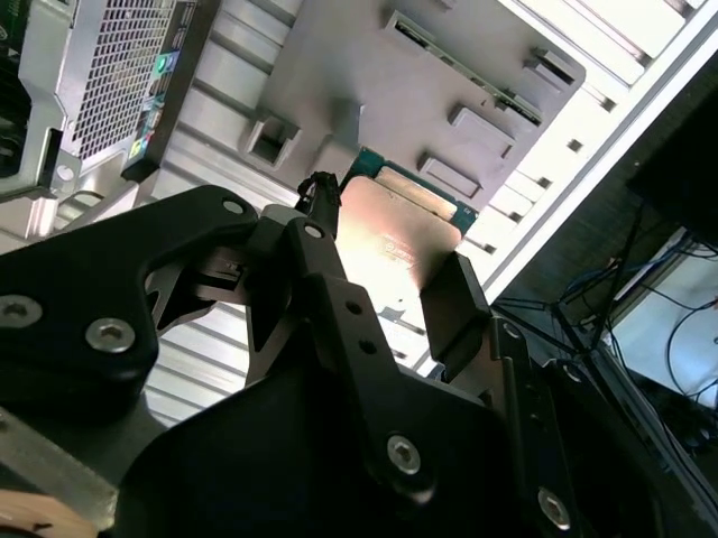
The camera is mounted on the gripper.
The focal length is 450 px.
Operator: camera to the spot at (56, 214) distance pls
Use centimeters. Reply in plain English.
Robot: The spot at (56, 214) sits 25.9 centimeters from the camera.
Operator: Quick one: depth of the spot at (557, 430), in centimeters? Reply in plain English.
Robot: The spot at (557, 430) is at a depth of 8.7 centimeters.
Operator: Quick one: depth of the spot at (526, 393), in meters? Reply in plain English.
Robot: The distance from the camera to the spot at (526, 393) is 0.093 meters.
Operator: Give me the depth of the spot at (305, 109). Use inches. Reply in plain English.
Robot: The camera sees the spot at (305, 109) at a depth of 14.4 inches.
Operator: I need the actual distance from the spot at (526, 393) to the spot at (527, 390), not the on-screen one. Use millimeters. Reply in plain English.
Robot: Measured point to point, the spot at (526, 393) and the spot at (527, 390) are 2 millimeters apart.
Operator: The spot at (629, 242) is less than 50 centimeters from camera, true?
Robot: nope
